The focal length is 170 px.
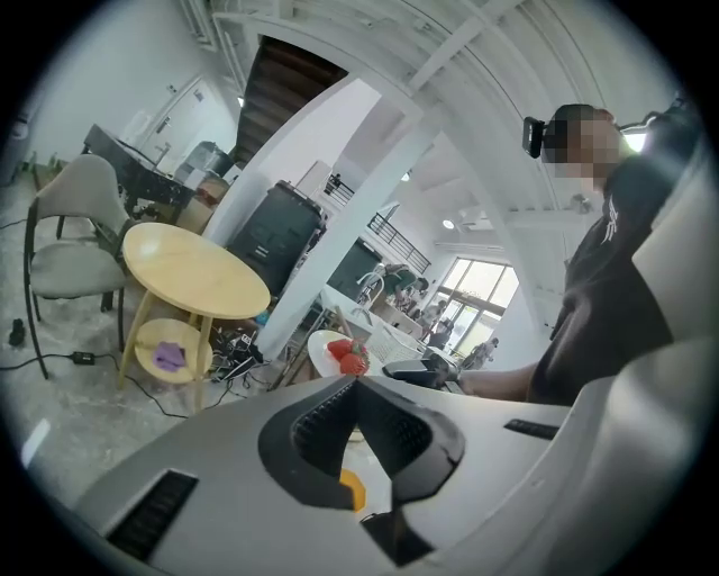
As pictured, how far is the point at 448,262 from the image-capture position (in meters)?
6.67

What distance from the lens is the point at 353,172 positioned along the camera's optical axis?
5.55 m

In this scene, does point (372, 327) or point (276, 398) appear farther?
point (372, 327)

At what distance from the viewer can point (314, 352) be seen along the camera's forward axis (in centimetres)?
21.8

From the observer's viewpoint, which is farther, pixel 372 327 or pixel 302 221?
pixel 302 221

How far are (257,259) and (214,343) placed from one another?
781 mm

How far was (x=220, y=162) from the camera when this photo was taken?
57.84 inches

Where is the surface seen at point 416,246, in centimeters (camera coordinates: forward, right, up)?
(696.5, 241.3, 171.4)

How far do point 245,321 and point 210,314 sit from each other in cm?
88.5

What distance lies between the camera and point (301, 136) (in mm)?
1221

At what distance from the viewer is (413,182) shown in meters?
5.85

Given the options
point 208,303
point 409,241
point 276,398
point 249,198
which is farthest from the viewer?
point 409,241

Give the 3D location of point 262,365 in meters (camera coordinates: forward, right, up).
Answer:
(1.118, -0.743, -0.596)

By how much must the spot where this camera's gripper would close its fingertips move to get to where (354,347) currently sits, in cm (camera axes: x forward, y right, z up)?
(13.3, -1.6, -3.6)

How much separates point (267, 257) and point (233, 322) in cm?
60.2

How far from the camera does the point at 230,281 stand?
528 mm

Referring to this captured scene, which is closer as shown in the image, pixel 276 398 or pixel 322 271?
pixel 276 398

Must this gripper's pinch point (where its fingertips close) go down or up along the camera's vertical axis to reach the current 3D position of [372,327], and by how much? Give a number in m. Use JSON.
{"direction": "down", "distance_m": 0.203}

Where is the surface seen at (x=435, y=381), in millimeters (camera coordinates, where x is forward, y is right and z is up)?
(273, 139, -176)

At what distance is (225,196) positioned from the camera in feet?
3.30

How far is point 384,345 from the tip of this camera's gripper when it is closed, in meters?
0.74

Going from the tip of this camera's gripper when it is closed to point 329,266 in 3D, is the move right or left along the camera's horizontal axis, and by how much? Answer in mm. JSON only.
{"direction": "left", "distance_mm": 217}

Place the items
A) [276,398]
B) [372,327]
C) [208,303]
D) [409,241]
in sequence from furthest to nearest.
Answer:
[409,241]
[372,327]
[208,303]
[276,398]

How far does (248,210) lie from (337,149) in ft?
7.65

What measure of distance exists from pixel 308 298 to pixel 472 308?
5.96m

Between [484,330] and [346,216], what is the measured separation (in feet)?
18.46

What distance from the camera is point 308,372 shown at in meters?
0.91
